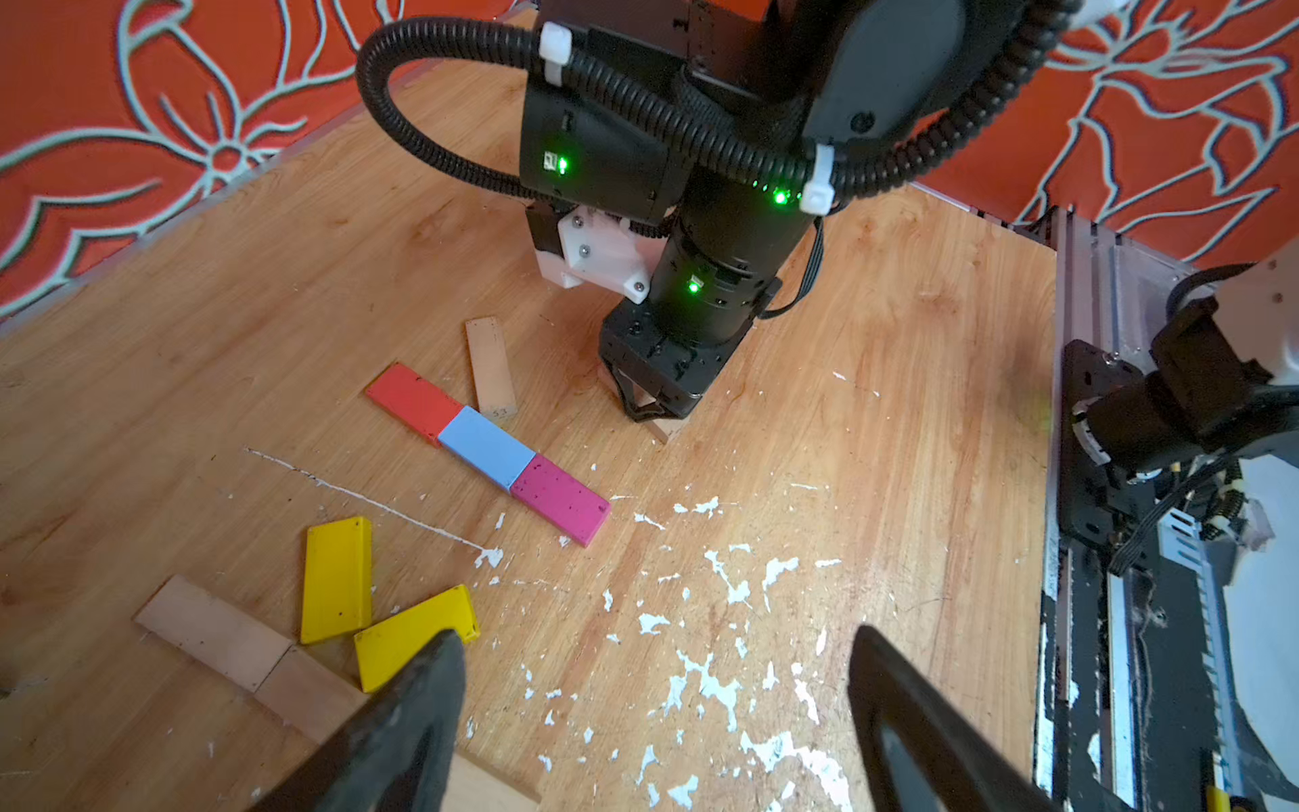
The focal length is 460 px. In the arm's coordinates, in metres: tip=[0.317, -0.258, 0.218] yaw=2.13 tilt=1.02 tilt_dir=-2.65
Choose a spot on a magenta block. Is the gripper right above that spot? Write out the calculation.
Magenta block: at (559, 501)
Going straight down, the gripper lands at: (617, 675)
Error right in the image ≈ -0.041 m
Error up in the image ≈ 0.091 m
Image right, in the arm's axes = (cos(yaw), sin(yaw)) = (cos(2.13), sin(2.13)) = (-0.531, 0.848)
Image up, in the arm's axes = (-sin(yaw), cos(yaw)) = (-0.848, -0.531)
Move = error right × image right + error up × image up = -0.041 × (-0.531, 0.848) + 0.091 × (-0.848, -0.531) = (-0.055, -0.083) m
Target = tip + move = (0.317, -0.258) + (-0.055, -0.083) = (0.262, -0.341) m
Length of the move = √((-0.055)² + (-0.083)²) = 0.100 m
Lined up (within 0.02 m)? 0.100 ≥ 0.02, so no
